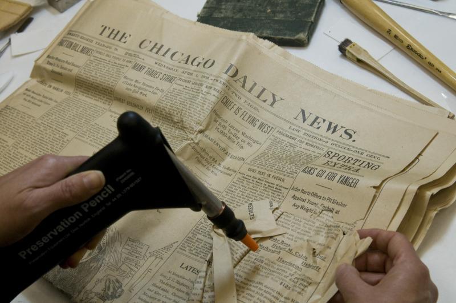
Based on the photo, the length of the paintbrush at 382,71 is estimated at 7 in.
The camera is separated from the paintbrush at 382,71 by 29 in.
